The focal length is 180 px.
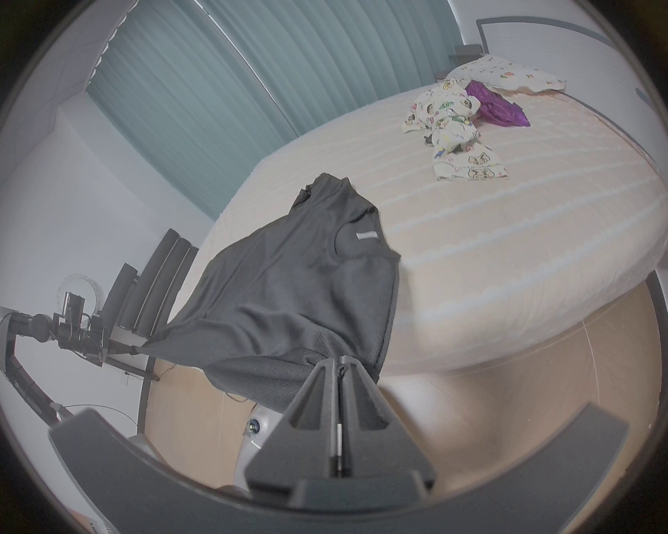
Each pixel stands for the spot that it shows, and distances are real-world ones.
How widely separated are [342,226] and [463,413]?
0.606 m

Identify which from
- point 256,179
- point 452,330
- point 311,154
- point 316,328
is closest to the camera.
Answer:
point 452,330

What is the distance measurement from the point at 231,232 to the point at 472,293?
2.512 feet

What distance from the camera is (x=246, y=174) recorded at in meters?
1.744

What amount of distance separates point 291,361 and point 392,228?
0.260 m

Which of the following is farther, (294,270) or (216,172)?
(216,172)

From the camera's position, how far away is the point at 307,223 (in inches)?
15.88

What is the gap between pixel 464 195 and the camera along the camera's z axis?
261 mm

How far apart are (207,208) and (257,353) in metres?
2.549

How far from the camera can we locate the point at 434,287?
211 millimetres

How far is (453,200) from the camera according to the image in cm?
26.7

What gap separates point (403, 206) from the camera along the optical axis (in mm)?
311

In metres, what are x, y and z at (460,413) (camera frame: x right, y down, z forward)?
(0.362, 0.416, 0.357)

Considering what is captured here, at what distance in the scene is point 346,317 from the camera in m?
0.227

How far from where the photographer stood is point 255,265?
16.25 inches

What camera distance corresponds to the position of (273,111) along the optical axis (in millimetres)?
1226

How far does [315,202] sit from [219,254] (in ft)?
1.282

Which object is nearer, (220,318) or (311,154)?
(220,318)

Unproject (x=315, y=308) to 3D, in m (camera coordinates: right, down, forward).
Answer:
(-0.027, 0.059, 0.257)

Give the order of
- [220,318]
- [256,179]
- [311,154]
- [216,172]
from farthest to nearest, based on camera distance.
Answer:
[216,172], [256,179], [311,154], [220,318]

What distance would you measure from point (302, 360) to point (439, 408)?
488 mm

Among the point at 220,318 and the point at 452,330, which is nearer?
the point at 452,330

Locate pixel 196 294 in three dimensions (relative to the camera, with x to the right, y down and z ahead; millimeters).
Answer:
(-441, 85, 490)
